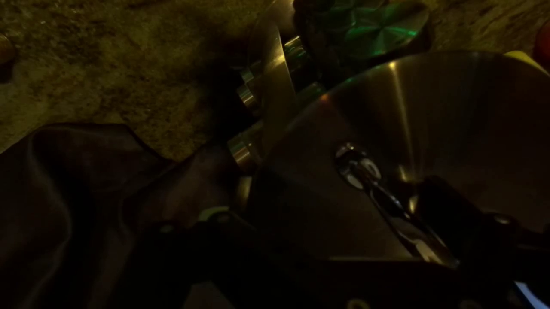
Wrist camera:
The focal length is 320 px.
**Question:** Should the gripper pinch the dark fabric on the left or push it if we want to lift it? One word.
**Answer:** Pinch

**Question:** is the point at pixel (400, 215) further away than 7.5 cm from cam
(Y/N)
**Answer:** Y

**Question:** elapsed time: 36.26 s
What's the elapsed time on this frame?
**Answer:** 36.26 s

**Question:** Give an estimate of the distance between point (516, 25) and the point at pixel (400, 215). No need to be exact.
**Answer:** ~48 cm

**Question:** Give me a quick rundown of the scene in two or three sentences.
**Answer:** It's a very dim view of a speckled countertop with several shiny metal items on it. A large round metal piece with a glossy elongated object over it fills much of the right side, and smaller cylindrical metal parts sit near the top centre. Dark, smooth fabric lies at the left, and the bottom edge is mostly in shadow.

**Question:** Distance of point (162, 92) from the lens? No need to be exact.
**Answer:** Somewhere near 47 cm.

